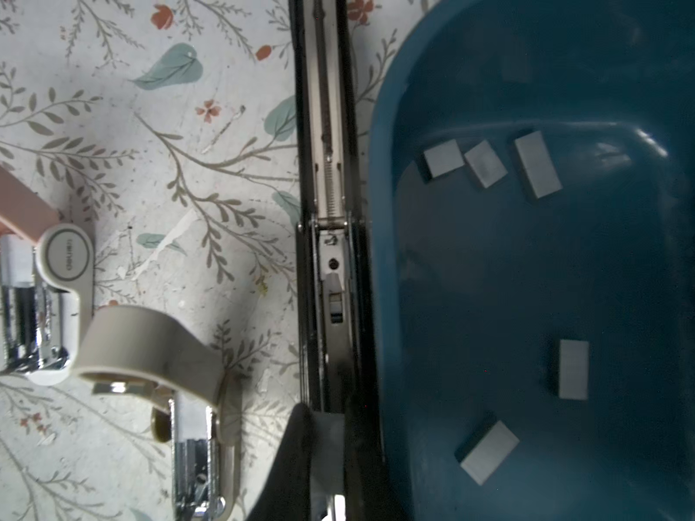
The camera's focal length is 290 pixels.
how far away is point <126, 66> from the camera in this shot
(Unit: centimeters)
13
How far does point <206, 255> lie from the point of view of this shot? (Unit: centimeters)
13
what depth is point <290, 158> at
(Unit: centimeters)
14
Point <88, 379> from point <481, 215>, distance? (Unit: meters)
0.15
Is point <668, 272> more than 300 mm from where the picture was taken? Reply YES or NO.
NO
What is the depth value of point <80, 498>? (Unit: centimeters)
13
